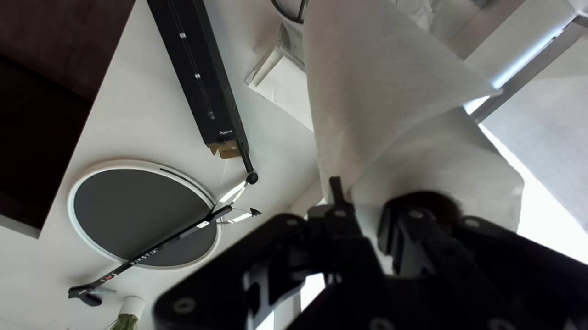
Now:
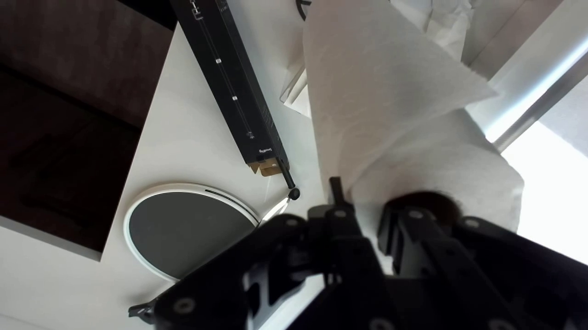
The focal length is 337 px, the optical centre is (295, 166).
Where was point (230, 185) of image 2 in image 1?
[187, 166]
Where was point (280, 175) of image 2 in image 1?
[239, 158]
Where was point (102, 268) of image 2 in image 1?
[41, 246]
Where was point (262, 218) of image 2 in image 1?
[219, 200]
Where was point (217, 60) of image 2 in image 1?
[182, 35]
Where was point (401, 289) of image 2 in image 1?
on the gripper
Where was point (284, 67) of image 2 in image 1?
[250, 49]
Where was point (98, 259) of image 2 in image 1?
[36, 236]
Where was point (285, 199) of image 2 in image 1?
[242, 182]
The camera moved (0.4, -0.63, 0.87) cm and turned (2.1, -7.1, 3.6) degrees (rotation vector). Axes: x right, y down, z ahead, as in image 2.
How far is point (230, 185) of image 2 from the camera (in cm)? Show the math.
Match in image 1: (187, 166)
Lens distortion: small
Corrected for the turn = (187, 166) rotated by (-2.1, 7.1, -3.6) degrees = (232, 183)
Parallax in x = 232 - 230 = 2 px, too small to triangulate
Depth ≈ 95.5 cm
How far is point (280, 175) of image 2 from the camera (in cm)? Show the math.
Match in image 1: (239, 158)
Lens distortion: small
Corrected for the turn = (239, 158) rotated by (-2.1, 7.1, -3.6) degrees = (281, 173)
Parallax in y = 173 - 175 = -2 px, too small to triangulate
Depth ≈ 92.5 cm
